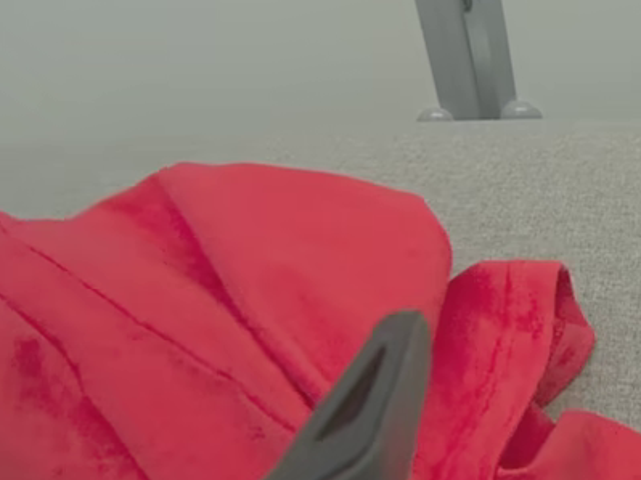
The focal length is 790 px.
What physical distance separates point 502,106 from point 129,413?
599mm

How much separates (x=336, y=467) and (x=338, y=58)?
0.699 meters

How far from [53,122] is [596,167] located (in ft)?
2.343

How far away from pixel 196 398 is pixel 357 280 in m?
0.050

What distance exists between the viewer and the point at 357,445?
0.081 meters

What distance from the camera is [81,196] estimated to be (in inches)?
17.30

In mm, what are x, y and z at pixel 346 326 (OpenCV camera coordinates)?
(6, 21, 195)

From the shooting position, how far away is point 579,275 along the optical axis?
0.273 metres

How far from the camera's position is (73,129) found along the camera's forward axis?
936 mm

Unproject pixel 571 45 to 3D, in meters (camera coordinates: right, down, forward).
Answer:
(0.207, -0.168, 0.658)

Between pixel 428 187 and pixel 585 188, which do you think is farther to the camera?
pixel 428 187

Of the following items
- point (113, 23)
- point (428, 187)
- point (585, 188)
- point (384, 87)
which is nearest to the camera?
point (585, 188)

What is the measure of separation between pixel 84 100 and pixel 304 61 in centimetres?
25.3

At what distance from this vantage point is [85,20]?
842mm

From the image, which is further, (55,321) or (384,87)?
(384,87)

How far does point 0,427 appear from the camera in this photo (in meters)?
0.192

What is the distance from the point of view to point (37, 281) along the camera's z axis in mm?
218

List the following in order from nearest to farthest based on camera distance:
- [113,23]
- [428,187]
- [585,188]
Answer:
[585,188]
[428,187]
[113,23]

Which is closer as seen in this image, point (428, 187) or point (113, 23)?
point (428, 187)

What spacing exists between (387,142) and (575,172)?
111 millimetres

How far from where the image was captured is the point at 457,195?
1.141 feet

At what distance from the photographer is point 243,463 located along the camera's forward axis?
175 millimetres

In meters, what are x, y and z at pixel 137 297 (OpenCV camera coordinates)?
(-0.041, 0.014, 0.207)
